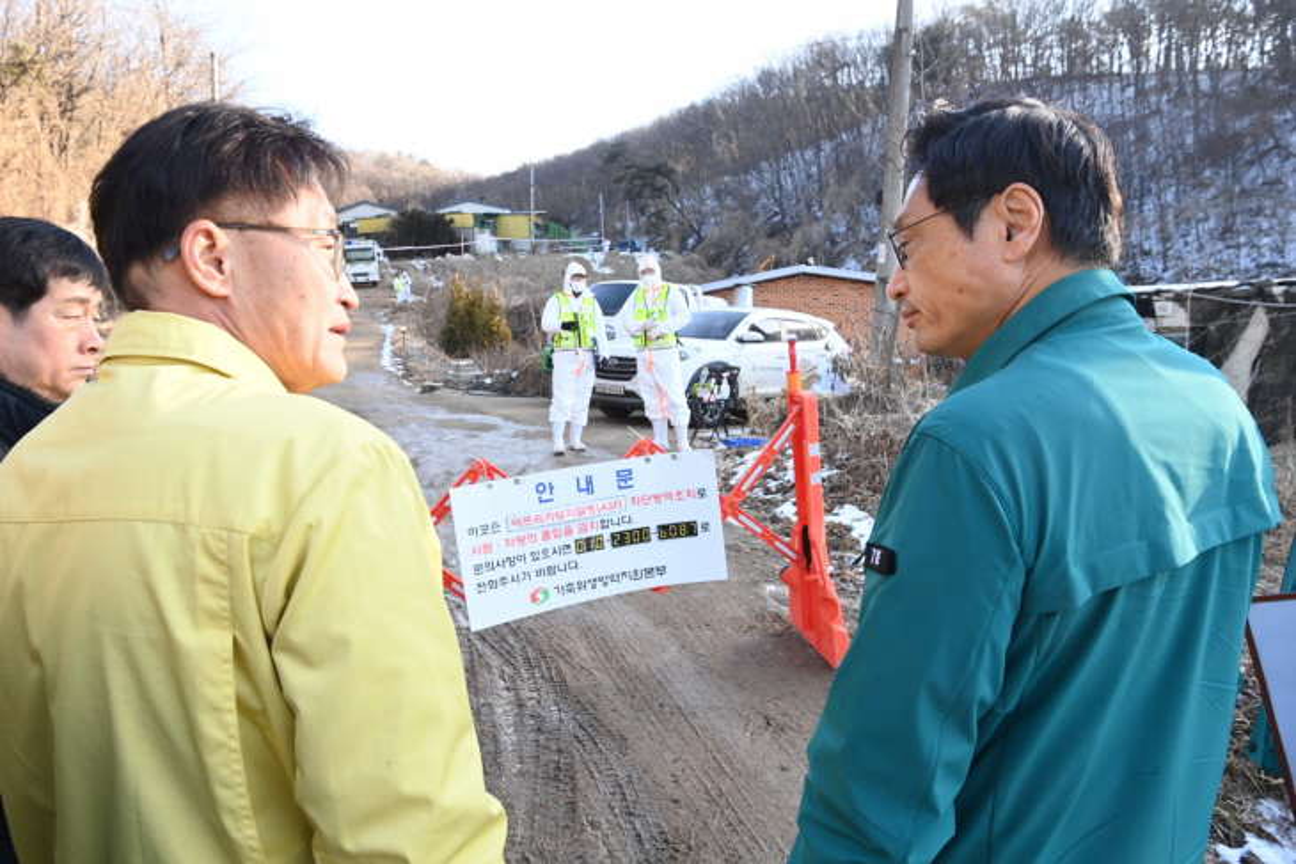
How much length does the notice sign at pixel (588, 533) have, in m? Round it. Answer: 1.07 m.
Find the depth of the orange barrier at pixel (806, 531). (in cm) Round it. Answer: I'd estimate 470 cm.
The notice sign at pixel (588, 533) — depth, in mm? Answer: 4371 mm.
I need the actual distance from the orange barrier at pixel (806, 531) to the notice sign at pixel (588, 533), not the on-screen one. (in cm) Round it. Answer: Roughly 99 cm.
